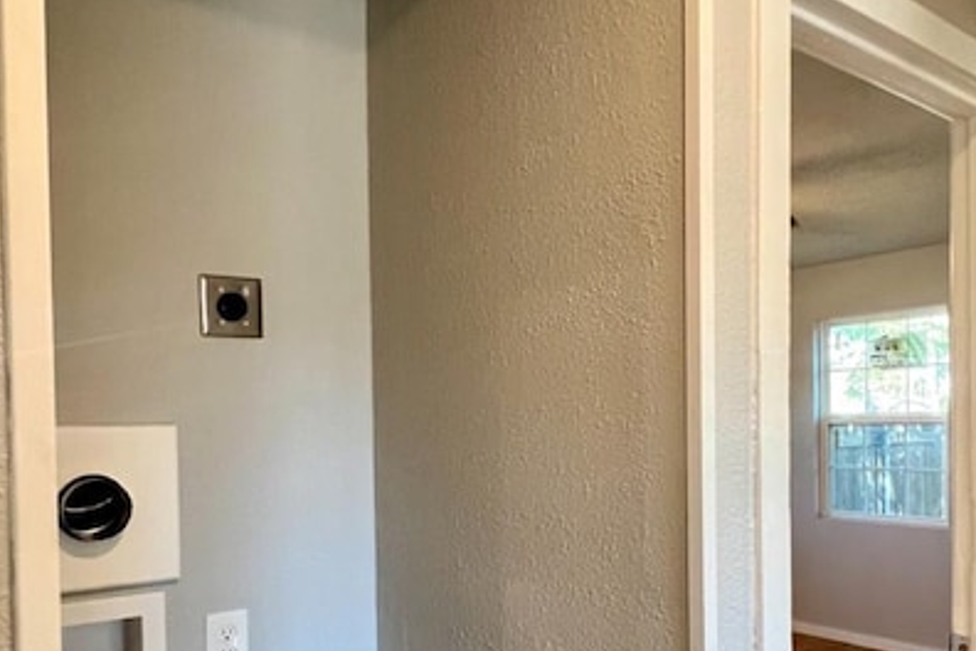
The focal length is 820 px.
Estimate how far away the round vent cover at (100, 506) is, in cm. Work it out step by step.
Edges: (57, 510), (133, 510)
Actual size ~ 12.5 cm
Size in the image = 133 - 57 = 76 px
Distance = focal length * actual size / size in the image = 820 * 12.5 / 76 = 134.9 cm
